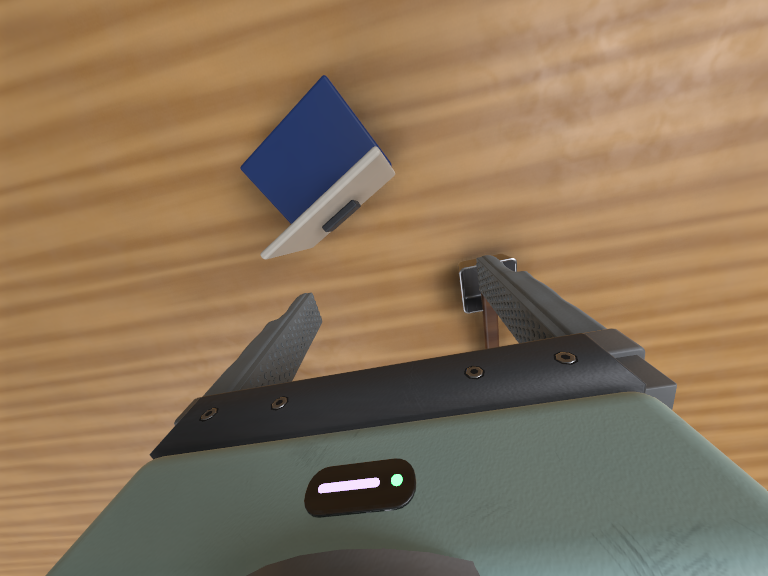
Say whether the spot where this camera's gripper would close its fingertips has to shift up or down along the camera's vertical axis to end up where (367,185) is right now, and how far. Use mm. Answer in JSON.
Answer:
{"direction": "up", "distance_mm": 107}

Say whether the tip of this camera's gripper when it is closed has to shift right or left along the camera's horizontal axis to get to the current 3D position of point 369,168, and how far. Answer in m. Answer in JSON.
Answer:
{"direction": "left", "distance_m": 0.020}

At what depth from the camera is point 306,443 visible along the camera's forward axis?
2.24 inches

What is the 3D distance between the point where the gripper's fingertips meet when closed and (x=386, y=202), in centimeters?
24.8

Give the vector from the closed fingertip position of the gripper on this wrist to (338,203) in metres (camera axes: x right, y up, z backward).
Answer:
(-0.051, 0.083, -0.076)

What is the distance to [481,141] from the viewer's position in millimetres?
364

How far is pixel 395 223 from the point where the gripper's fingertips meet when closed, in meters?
0.245

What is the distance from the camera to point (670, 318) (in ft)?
1.470

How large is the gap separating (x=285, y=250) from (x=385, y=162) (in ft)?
0.427

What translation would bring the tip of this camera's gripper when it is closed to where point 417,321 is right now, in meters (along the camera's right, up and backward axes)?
(0.050, -0.055, -0.284)

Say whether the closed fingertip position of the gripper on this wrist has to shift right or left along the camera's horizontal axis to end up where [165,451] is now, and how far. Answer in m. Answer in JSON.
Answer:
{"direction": "left", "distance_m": 0.060}

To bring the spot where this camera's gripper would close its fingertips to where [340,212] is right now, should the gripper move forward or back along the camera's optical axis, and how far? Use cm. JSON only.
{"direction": "forward", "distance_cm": 9.6}

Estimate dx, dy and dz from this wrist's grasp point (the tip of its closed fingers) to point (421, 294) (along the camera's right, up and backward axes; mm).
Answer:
(55, -8, -265)

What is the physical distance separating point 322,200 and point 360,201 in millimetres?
92

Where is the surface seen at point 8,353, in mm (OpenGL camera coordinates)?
(-736, -128, -534)

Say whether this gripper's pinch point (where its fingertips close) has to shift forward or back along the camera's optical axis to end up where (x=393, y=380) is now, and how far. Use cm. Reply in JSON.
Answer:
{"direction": "back", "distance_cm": 11.6}

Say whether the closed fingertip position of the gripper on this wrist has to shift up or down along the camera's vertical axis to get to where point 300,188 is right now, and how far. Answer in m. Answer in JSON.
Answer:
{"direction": "up", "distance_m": 0.128}

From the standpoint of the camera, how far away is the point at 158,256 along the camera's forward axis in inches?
17.52

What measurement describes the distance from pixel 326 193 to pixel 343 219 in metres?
0.061

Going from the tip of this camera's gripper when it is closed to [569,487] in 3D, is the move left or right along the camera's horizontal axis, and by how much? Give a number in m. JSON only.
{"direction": "right", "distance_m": 0.019}
